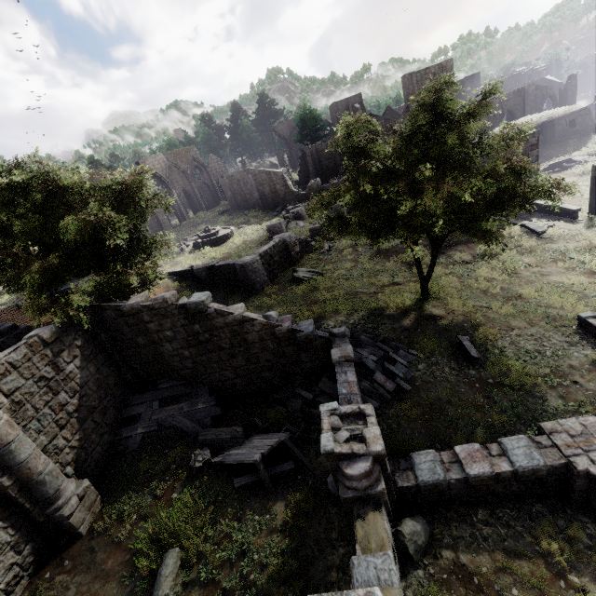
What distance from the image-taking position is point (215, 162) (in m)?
50.2

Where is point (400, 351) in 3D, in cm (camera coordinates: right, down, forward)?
(444, 231, 1285)

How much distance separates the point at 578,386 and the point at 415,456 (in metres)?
6.70

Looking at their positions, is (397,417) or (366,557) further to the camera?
(397,417)

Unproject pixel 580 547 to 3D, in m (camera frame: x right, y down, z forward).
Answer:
(6.18, 5.44, 6.51)

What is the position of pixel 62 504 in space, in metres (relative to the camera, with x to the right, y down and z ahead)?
(-6.63, 5.82, 8.41)

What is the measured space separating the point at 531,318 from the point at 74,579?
711 inches

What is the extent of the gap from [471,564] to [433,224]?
10961 mm

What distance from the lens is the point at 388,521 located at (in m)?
6.81

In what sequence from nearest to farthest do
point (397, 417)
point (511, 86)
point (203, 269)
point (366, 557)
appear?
point (366, 557), point (397, 417), point (203, 269), point (511, 86)

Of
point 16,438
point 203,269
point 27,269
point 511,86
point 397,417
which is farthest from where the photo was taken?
point 511,86

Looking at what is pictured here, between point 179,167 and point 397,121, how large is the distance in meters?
31.8

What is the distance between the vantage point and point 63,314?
10.0 meters

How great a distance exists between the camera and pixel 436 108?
11.8m

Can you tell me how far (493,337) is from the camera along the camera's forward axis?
40.7 ft

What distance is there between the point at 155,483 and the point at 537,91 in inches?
2216

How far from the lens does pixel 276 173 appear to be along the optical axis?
39031 millimetres

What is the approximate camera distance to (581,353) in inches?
432

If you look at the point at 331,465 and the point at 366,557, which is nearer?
the point at 366,557

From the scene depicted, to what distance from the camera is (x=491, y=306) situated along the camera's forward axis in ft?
47.5

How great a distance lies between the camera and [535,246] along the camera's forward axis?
696 inches

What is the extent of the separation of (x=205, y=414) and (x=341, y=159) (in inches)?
1597

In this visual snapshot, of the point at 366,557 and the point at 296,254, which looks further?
the point at 296,254
